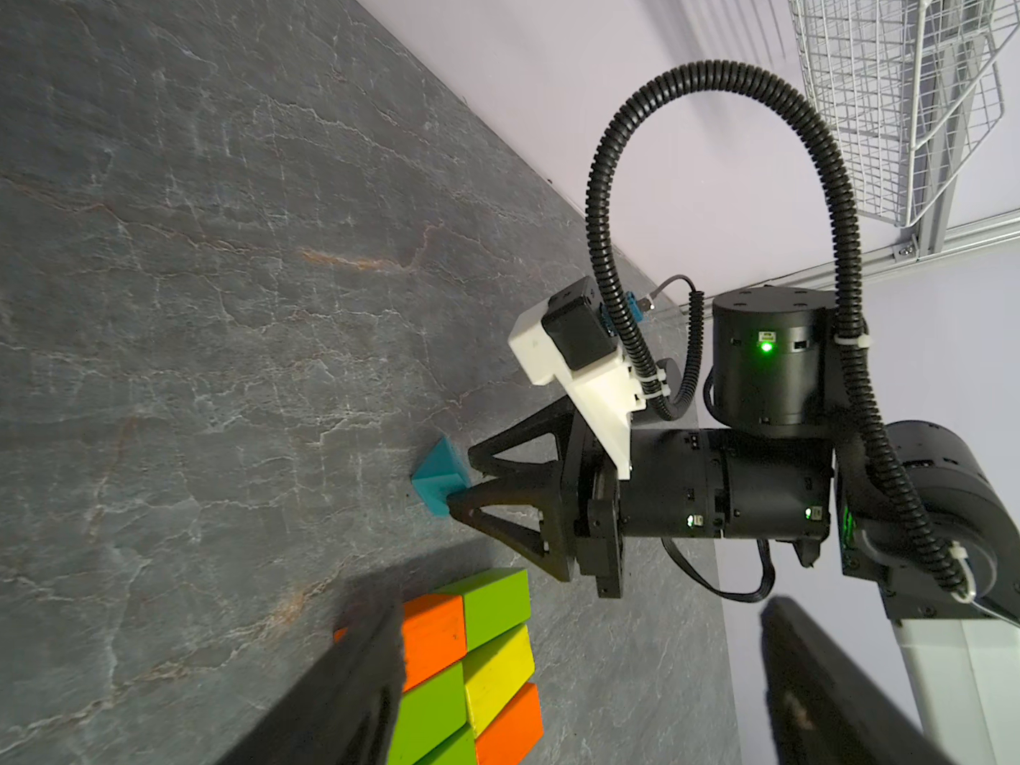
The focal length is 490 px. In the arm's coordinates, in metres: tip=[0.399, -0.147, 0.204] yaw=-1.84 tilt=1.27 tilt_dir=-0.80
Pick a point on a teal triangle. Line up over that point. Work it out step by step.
Teal triangle: at (435, 474)
Where the gripper would land: (146, 630)
Gap right in the picture ≈ 0.115 m
Gap up in the picture ≈ 0.079 m
Picture right, in the arm's axes = (cos(yaw), sin(yaw)) = (cos(-1.84), sin(-1.84)) = (-0.266, -0.964)
Picture up, in the arm's axes = (-sin(yaw), cos(yaw)) = (0.964, -0.266)
Move = gap right × picture right + gap up × picture up = 0.115 × (-0.266, -0.964) + 0.079 × (0.964, -0.266) = (0.046, -0.132) m
Goal = tip + move = (0.399, -0.147) + (0.046, -0.132) = (0.445, -0.279) m
Distance to move = √(0.046² + (-0.132)²) = 0.140 m
Lined up before the move (within 0.02 m)? 0.140 ≥ 0.02, so no
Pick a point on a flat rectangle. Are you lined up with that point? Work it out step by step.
Flat rectangle: at (473, 664)
Where the gripper would land: (146, 630)
Gap right in the picture ≈ 0.148 m
Gap up in the picture ≈ -0.015 m
Picture right, in the arm's axes = (cos(yaw), sin(yaw)) = (cos(-1.84), sin(-1.84)) = (-0.266, -0.964)
Picture up, in the arm's axes = (-sin(yaw), cos(yaw)) = (0.964, -0.266)
Move = gap right × picture right + gap up × picture up = 0.148 × (-0.266, -0.964) + (-0.015) × (0.964, -0.266) = (-0.054, -0.139) m
Goal = tip + move = (0.399, -0.147) + (-0.054, -0.139) = (0.345, -0.286) m
Distance to move = √((-0.054)² + (-0.139)²) = 0.149 m
Lined up (within 0.02 m)? 0.149 ≥ 0.02, so no
